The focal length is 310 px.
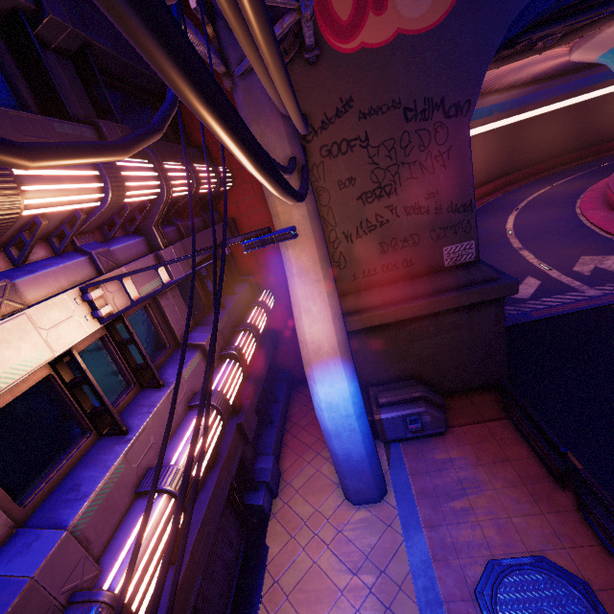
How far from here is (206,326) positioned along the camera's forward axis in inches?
313

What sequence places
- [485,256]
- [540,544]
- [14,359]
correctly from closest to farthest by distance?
[14,359], [540,544], [485,256]

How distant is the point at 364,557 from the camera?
7.12 meters

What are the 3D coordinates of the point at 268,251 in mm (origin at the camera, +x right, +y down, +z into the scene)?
(-1491, -2117, 11781)

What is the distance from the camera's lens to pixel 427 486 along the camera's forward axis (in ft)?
26.9

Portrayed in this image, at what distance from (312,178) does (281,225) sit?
216cm

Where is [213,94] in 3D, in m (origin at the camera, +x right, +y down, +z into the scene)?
(-0.42, -0.95, 1.37)

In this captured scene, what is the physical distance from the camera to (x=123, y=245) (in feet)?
19.4

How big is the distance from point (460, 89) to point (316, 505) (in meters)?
11.7

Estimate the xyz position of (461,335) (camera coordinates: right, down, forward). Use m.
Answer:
(5.03, 0.92, 9.97)

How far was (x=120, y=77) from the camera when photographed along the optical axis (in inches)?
292

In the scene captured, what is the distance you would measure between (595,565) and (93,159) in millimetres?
9948

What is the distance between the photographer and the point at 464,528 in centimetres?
710

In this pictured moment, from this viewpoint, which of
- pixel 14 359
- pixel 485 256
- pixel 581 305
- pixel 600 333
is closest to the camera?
pixel 14 359

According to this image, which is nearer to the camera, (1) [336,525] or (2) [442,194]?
(1) [336,525]

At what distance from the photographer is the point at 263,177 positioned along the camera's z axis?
2.38 m

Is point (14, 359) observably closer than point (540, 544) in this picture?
Yes

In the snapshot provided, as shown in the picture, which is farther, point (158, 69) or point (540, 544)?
point (540, 544)

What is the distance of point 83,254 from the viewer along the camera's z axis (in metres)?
5.02

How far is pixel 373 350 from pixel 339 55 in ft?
27.4

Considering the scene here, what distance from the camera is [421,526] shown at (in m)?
7.37

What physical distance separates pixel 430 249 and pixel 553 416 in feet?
20.4

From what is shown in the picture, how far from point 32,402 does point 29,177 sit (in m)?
2.86
